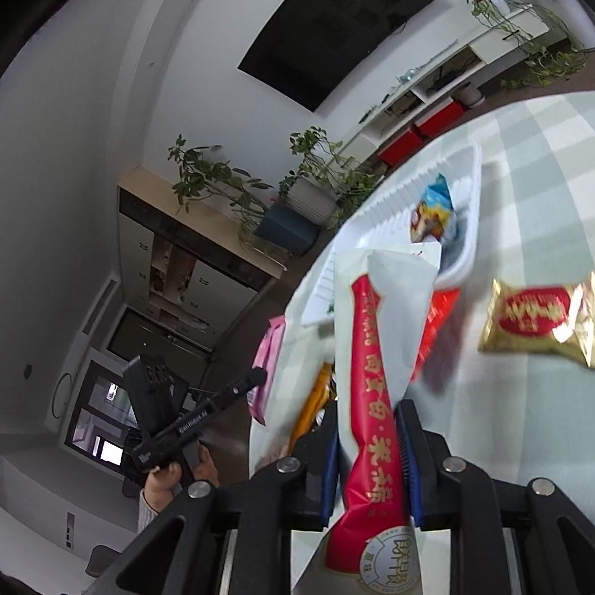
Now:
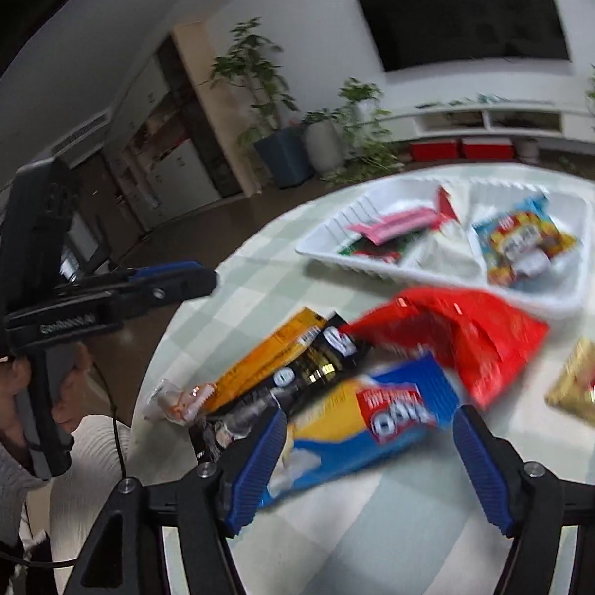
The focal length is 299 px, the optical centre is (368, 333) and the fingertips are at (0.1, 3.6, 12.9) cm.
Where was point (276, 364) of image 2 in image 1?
[316, 410]
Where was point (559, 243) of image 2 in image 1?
[439, 221]
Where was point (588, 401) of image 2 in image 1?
[505, 336]
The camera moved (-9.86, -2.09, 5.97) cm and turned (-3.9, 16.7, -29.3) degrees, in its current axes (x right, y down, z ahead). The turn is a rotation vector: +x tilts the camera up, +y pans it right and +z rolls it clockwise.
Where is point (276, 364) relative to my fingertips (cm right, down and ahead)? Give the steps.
In image 1: (316, 410)
Lens distortion: small
With the camera's turn undone = (316, 410) rotated by (3.9, -16.7, 29.3) degrees = (193, 335)
Disparity in x = 193 - 276 = -83 px
Pixels from centre = 193 - 368 = -175 px
Depth = (focal length · move right - pixels from centre · move ahead) / disparity = (299 · (-9.86) - (-175) · 5.97) / (-83) = (-2948.14 - (-1044.75)) / (-83) = -1903.39 / (-83) = 22.9 cm
Right of the camera ≈ -7.4 cm
Down from the camera ≈ 2.5 cm
Offset = (right, down, depth) - fingertips = (-7.4, 2.5, 22.9) - (0.1, 3.6, 12.9) = (-7.5, -1.1, 10.0) cm
Between the fingers? no
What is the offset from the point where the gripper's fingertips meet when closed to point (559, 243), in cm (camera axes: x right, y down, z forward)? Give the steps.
In image 1: (439, 221)
Lens distortion: too large to triangulate
Depth ≈ 17.9 cm
Right of the camera ≈ 14.0 cm
Down from the camera ≈ -6.6 cm
Offset = (right, down, depth) - fingertips = (14.0, -6.6, 17.9) - (0.1, 3.6, 12.9) = (13.9, -10.2, 5.0) cm
Between the fingers? no
